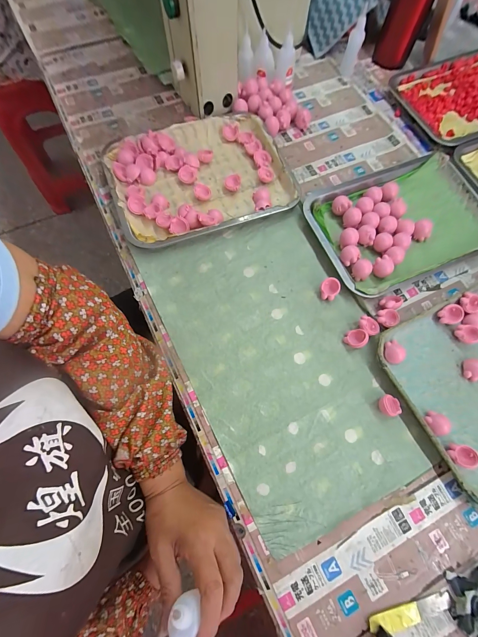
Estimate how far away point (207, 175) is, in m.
0.439
